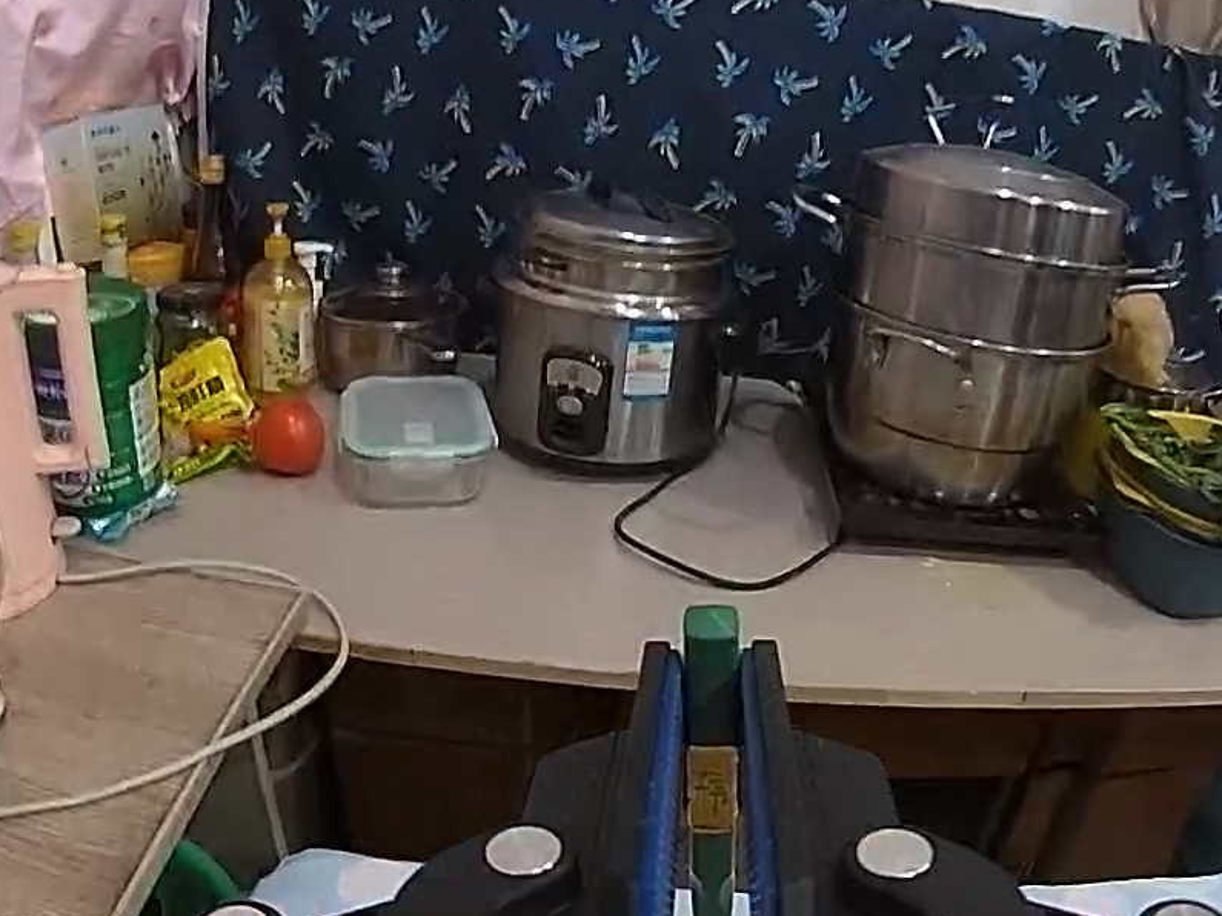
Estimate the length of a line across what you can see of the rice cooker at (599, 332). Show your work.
Real size ≈ 22.6 cm
Edge pixels: (496, 326), (719, 341)
Size in the image = √((719 - 496)² + (341 - 326)²) = 224 px
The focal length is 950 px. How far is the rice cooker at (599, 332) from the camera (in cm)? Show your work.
Distance from the camera = focal length · real size / size in the image = 950 · 22.6 / 224 = 95.8 cm
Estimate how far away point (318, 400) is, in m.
1.023
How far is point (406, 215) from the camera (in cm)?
117.5
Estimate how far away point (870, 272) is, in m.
0.880
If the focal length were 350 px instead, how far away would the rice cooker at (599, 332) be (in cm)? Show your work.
Distance from the camera = focal length · real size / size in the image = 350 · 22.6 / 224 = 35.3 cm
